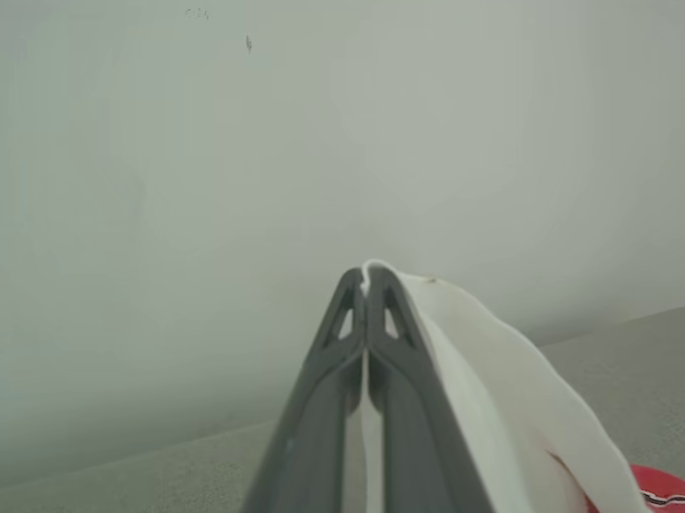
1. How far is the spot at pixel x=32, y=451 from me, looking through this camera? Reply in plain English.
Looks like 15.2 inches.
2. Using depth, how far is the spot at pixel x=41, y=402 from the spot at pixel x=651, y=60? Reply in plain English.
Around 25.4 inches.
3. From where the camera sits, does the spot at pixel x=651, y=60 lie nearer than the spot at pixel x=454, y=102?
no
4. Which object has the greater depth, the spot at pixel x=41, y=402 or the spot at pixel x=54, y=123? Reply in plain English.
The spot at pixel x=41, y=402, it's more distant.
5. From this vantage point, how far off is the spot at pixel x=104, y=152? Reply in plain English.
Maybe 11.4 inches.
